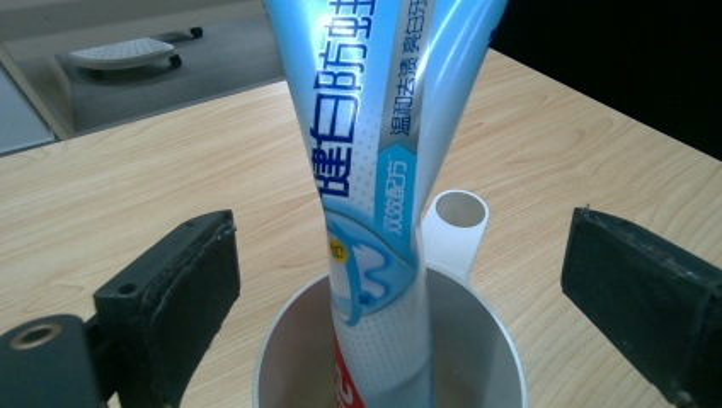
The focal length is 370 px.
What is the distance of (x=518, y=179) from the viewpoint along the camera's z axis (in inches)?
11.94

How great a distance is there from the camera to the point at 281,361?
0.382 feet

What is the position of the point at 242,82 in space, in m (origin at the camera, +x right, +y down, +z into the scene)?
(-0.538, -0.553, 1.669)

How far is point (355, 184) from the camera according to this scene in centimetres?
7.2

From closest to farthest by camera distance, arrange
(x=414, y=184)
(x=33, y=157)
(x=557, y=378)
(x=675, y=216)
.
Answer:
(x=414, y=184)
(x=557, y=378)
(x=675, y=216)
(x=33, y=157)

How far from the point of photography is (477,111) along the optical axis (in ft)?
1.24

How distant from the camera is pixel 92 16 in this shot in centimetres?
114.0

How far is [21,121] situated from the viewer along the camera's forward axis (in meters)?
1.23

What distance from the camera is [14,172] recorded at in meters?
0.31

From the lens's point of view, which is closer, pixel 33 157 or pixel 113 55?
pixel 33 157

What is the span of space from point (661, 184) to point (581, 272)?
11.31 inches

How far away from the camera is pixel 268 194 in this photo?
0.960ft

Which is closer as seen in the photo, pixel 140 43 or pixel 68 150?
pixel 68 150

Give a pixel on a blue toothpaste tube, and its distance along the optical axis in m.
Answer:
[383, 153], 0.070 m

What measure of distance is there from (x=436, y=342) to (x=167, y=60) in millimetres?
2115

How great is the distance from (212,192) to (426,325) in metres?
0.25

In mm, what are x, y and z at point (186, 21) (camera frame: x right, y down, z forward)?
(-610, -640, 1280)

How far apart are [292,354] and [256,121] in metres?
0.29

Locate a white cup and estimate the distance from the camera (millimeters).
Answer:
(281, 357), 116 millimeters
